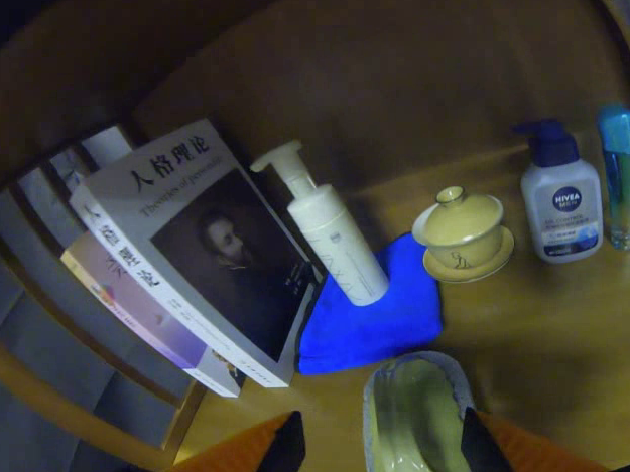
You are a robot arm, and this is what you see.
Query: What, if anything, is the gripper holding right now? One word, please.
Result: Nothing
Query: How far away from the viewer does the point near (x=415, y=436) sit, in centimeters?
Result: 13 cm
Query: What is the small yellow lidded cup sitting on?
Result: A matching yellow saucer
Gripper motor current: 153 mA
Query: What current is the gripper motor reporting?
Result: 153 mA
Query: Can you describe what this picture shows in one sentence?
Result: Books, pump bottles, a lidded yellow cup on a saucer and a bright blue cloth sit on a wooden surface, with the orange and black gripper fingers at the bottom edge.
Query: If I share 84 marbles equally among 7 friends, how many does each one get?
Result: Each friend gets 12 marbles.
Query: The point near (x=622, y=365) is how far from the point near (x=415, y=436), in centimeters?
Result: 14 cm
